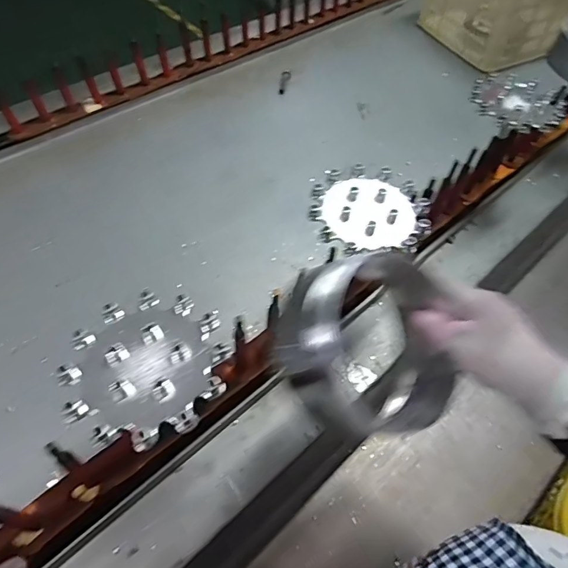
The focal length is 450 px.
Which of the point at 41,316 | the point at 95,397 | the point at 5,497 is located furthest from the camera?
the point at 41,316

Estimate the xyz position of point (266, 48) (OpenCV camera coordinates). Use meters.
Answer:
(-0.042, -0.564, 1.050)

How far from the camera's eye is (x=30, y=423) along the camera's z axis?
607 millimetres

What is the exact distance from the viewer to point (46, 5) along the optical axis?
88.08 inches

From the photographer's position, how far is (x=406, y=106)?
3.155 feet

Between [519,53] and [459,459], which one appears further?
[519,53]

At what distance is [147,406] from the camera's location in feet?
1.406

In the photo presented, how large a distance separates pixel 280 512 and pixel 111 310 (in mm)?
437

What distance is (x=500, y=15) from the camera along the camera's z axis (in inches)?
37.60

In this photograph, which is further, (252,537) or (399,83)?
(399,83)

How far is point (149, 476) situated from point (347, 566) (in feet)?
1.093

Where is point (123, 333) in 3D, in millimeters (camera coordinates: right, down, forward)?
(-157, 47, 463)

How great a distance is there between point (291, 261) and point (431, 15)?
868 millimetres

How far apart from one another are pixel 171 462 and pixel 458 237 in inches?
22.30

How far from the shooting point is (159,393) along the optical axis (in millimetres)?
427

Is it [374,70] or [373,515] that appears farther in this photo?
[374,70]

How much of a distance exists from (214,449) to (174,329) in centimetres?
20.0

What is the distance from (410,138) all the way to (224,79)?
0.451 metres

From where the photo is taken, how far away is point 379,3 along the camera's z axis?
1235 mm

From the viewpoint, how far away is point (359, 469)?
72.8 centimetres

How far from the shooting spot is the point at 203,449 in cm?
58.7

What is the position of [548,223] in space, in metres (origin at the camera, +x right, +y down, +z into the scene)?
(0.612, -0.141, 0.997)

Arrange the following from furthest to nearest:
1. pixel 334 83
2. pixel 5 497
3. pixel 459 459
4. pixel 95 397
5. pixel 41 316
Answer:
1. pixel 334 83
2. pixel 459 459
3. pixel 41 316
4. pixel 5 497
5. pixel 95 397
